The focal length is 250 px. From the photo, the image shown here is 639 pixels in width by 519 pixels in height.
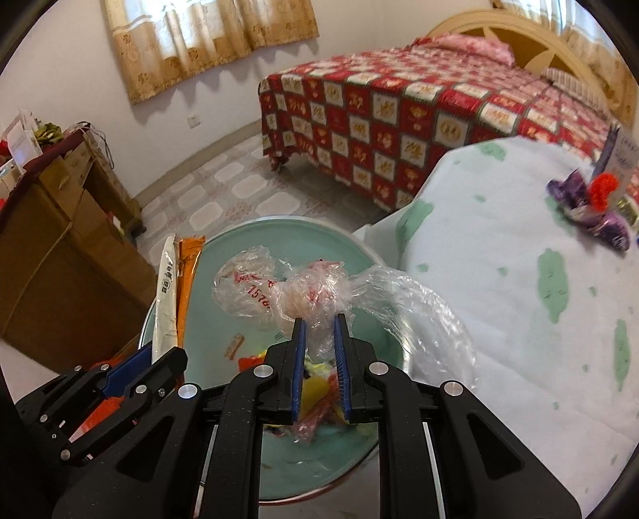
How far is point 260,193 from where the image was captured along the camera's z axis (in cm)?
125.2

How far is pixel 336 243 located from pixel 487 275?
0.117 metres

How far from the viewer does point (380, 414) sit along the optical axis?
0.206 ft

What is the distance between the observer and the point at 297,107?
81.9 cm

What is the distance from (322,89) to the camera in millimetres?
654

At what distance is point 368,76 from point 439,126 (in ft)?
0.848

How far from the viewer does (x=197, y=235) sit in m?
1.148

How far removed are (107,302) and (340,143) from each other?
94.9cm

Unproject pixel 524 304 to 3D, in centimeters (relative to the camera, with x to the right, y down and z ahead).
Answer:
(14.4, 2.9, 12.3)

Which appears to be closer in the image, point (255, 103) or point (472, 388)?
point (472, 388)

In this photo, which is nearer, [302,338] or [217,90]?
[302,338]

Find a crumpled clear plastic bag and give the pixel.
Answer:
(280, 292)

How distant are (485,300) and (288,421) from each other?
13.8cm

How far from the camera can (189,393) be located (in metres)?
0.061

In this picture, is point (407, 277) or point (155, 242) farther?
point (155, 242)

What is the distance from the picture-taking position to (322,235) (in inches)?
7.86

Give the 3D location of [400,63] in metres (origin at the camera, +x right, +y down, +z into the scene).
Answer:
(0.315, -0.740, 0.658)

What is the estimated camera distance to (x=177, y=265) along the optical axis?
16.9cm
